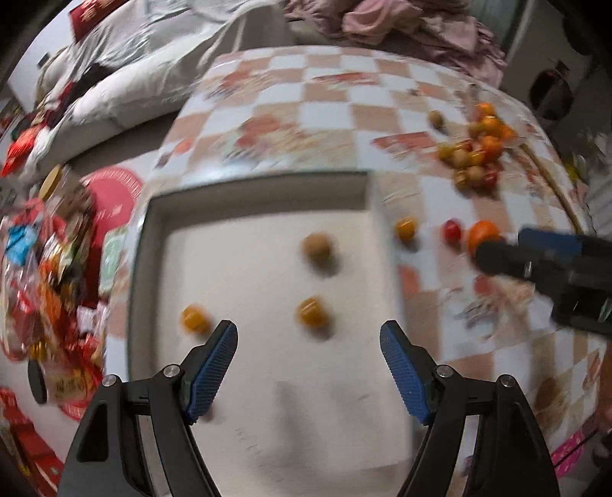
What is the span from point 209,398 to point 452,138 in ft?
1.206

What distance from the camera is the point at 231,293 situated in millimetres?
183

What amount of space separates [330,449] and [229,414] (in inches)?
3.26

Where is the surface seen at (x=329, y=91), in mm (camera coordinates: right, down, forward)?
(31, -244, 277)

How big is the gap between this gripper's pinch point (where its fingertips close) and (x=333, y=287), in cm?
5.9

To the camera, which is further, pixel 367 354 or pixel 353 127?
pixel 353 127

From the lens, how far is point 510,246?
8.3 centimetres

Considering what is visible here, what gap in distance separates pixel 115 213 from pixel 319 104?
55.2cm

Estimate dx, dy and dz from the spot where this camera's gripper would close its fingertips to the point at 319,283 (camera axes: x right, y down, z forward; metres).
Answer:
(0.009, -0.017, 0.054)

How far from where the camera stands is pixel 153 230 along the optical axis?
190 mm

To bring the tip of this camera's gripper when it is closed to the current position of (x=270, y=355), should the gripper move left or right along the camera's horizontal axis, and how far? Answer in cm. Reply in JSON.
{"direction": "left", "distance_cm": 2.8}

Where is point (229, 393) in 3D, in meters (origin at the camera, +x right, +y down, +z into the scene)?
(-0.061, 0.103, 0.155)

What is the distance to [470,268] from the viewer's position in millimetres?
189

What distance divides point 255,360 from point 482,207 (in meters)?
0.280

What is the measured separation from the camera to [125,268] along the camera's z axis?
0.643 ft

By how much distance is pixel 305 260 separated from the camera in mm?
192

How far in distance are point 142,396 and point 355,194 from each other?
0.692ft

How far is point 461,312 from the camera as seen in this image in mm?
177

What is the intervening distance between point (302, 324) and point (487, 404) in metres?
0.138

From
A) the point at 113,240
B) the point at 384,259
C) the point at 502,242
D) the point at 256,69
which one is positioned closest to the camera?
the point at 502,242

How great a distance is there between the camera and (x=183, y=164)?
0.237 m

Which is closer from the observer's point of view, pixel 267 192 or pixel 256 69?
pixel 267 192

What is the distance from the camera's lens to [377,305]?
17.8 centimetres

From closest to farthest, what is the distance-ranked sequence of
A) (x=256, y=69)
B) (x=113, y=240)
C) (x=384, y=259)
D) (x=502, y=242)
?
(x=502, y=242), (x=384, y=259), (x=256, y=69), (x=113, y=240)

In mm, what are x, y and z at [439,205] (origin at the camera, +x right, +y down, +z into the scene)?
(135, -57, 212)

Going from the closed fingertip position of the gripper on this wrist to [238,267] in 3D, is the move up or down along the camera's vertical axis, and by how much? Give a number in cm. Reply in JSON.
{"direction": "up", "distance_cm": 2.9}
